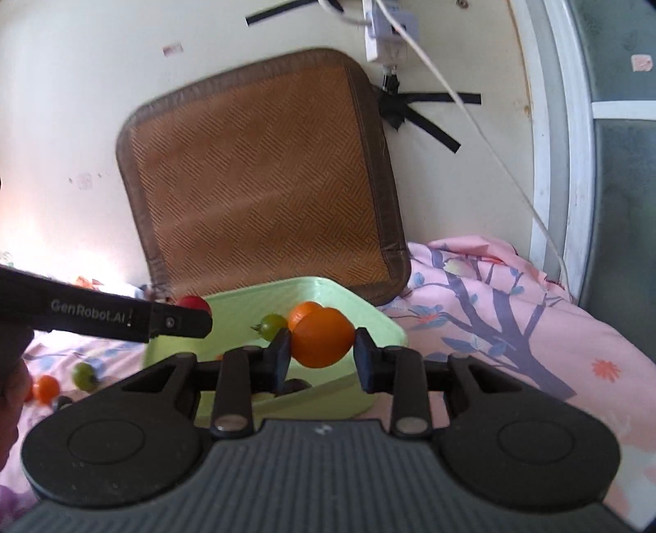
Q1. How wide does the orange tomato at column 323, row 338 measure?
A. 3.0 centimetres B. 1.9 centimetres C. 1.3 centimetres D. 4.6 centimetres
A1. A

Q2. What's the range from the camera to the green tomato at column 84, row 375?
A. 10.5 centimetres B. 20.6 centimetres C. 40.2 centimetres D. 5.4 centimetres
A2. B

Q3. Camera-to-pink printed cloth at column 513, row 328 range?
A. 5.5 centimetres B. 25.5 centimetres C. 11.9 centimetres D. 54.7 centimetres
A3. B

